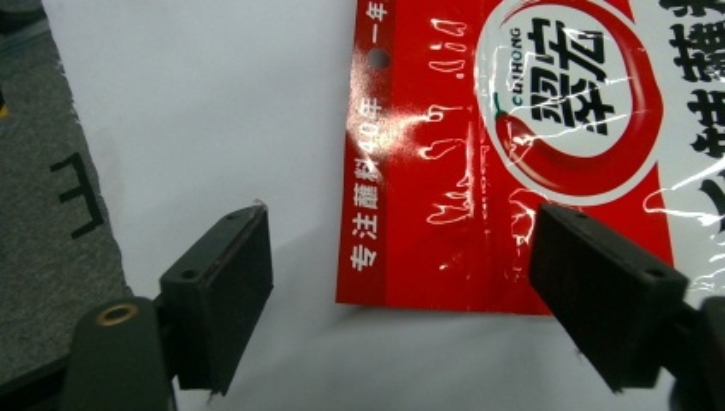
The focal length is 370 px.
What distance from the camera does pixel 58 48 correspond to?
5.88 inches

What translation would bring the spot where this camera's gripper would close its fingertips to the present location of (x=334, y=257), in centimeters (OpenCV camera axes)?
(-1.9, 0.9, 0.3)

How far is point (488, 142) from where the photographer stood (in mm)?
121

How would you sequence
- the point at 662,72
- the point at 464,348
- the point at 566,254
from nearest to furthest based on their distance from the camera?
the point at 566,254
the point at 464,348
the point at 662,72

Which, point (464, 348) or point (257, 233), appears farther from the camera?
point (464, 348)

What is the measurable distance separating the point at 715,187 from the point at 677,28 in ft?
0.20

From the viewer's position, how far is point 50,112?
0.76m

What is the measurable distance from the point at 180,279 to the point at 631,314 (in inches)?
3.05

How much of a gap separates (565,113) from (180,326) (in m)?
0.13

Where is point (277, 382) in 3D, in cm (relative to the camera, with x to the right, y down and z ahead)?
(-2.4, 5.0, 10.5)

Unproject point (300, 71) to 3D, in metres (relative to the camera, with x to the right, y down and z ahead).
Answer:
(-0.024, -0.051, 0.141)

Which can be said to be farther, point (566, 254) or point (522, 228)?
point (522, 228)

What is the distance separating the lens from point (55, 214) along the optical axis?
68.8cm

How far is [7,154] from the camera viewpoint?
28.90 inches

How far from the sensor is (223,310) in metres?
0.07

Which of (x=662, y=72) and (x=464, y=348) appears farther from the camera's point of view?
(x=662, y=72)

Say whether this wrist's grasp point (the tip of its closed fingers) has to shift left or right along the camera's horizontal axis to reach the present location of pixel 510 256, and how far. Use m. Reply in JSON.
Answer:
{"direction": "right", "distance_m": 0.035}

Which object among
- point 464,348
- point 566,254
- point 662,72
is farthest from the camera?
point 662,72

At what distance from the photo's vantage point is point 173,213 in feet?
0.41

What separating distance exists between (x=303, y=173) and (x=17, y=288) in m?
0.80

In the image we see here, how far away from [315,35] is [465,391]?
5.34 inches

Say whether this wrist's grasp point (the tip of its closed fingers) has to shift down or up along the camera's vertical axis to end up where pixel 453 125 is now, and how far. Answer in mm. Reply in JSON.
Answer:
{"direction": "up", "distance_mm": 34}

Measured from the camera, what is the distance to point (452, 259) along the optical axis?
4.31 inches

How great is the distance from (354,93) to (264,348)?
0.272 ft

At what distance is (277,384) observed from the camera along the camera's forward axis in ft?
0.34

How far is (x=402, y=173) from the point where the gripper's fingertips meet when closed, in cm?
1.8

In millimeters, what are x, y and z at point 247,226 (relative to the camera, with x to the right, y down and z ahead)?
(-26, 5, 83)
